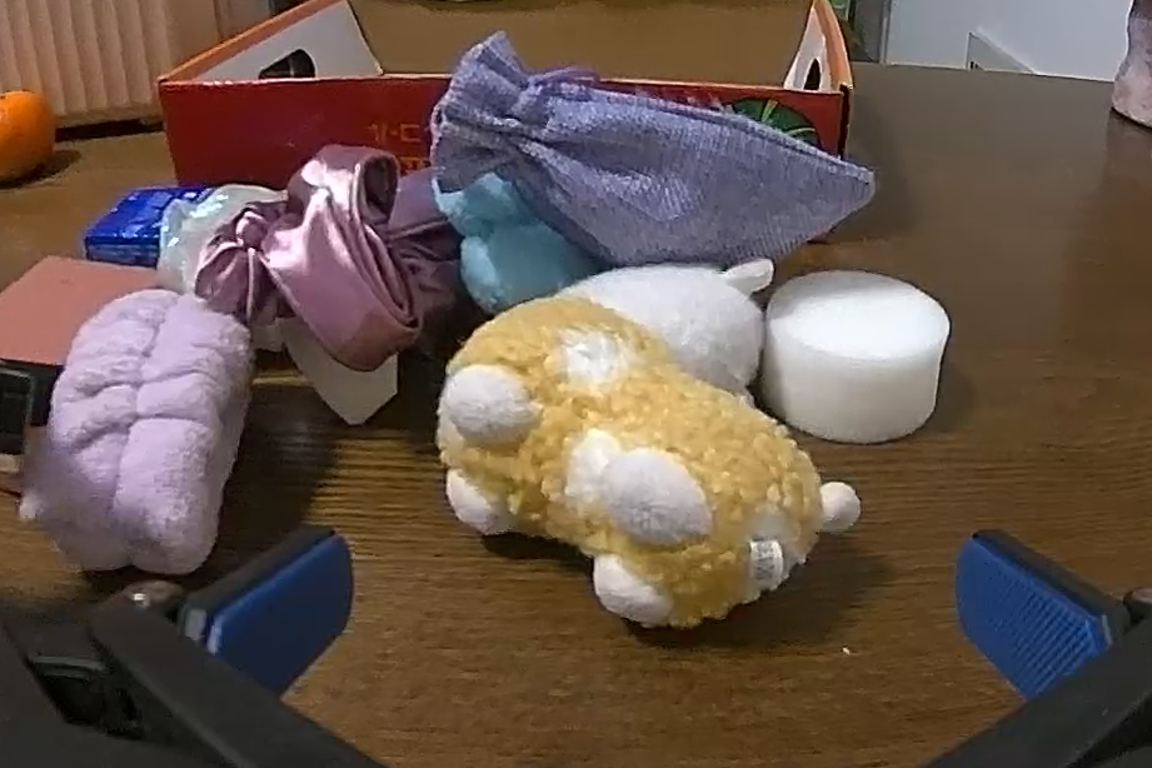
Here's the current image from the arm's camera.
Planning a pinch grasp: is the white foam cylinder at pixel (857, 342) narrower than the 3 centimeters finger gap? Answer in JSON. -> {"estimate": false}
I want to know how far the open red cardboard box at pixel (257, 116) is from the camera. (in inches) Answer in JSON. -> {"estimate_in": 15.5}
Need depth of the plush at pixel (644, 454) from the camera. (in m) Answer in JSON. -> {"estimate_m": 0.194}
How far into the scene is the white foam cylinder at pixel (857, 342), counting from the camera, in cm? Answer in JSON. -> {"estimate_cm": 27.2}
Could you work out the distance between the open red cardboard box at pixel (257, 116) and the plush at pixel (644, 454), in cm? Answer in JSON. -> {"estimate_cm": 29.4}
